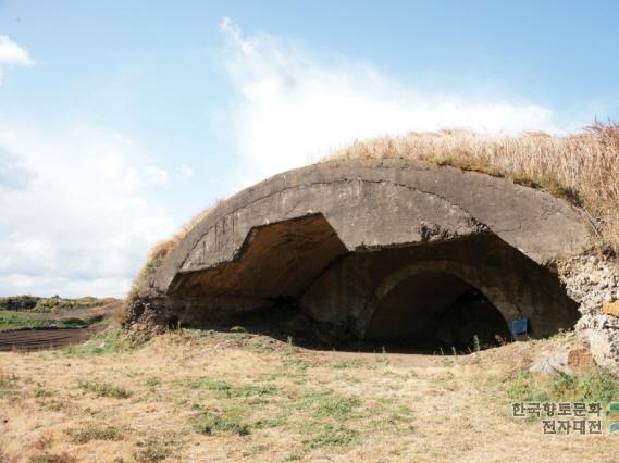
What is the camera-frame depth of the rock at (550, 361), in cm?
546.7
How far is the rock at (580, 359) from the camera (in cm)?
539.1
